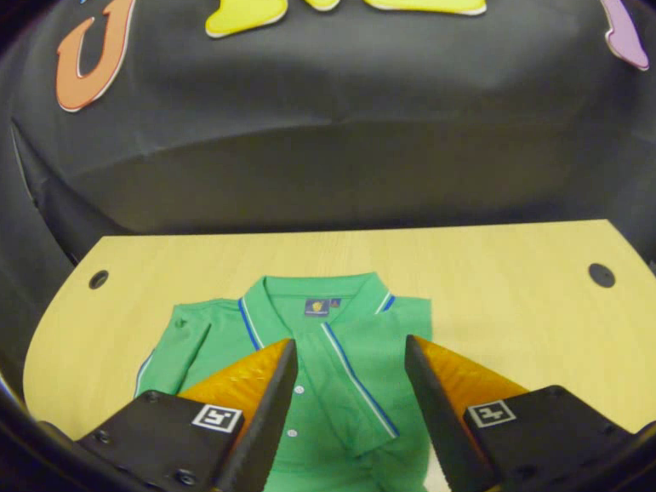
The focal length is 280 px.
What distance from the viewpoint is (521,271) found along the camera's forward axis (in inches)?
12.11

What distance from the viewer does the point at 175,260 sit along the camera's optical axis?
42.6 cm

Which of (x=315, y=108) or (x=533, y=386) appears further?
(x=315, y=108)

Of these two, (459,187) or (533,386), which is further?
(459,187)

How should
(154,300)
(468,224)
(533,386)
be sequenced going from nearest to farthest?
1. (533,386)
2. (154,300)
3. (468,224)

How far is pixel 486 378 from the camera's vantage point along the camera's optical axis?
3.53 inches

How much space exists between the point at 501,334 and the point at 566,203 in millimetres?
328

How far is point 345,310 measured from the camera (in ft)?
0.970

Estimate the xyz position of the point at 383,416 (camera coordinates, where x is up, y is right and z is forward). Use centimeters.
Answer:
(-16.3, 4.3, 18.4)

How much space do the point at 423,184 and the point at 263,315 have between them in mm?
293

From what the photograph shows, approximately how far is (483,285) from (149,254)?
561 mm

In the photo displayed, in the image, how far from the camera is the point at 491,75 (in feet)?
0.763

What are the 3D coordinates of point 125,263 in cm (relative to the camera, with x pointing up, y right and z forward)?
(-4.5, -40.5, 43.6)

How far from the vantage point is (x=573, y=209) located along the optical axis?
35.3 centimetres

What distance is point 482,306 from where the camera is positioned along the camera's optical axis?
0.909ft

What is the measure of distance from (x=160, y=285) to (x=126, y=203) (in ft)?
0.740

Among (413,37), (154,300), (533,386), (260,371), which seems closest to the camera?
(260,371)

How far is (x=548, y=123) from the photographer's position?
0.846ft

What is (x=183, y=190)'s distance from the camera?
0.406 metres

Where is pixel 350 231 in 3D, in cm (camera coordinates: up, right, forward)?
(2.7, 3.6, 44.4)

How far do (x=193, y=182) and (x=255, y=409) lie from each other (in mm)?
410

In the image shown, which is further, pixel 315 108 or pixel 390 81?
pixel 315 108

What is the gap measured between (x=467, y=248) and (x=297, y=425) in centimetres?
33.9
